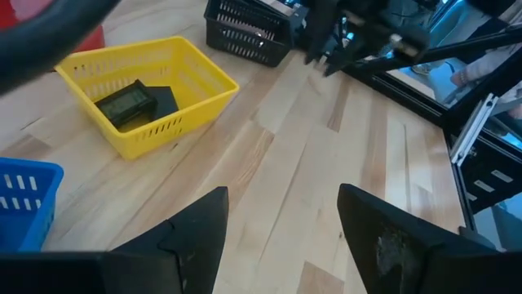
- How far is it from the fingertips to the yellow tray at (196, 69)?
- around 27.6 centimetres
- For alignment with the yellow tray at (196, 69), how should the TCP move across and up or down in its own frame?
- left by 9.6 centimetres / up by 3.7 centimetres
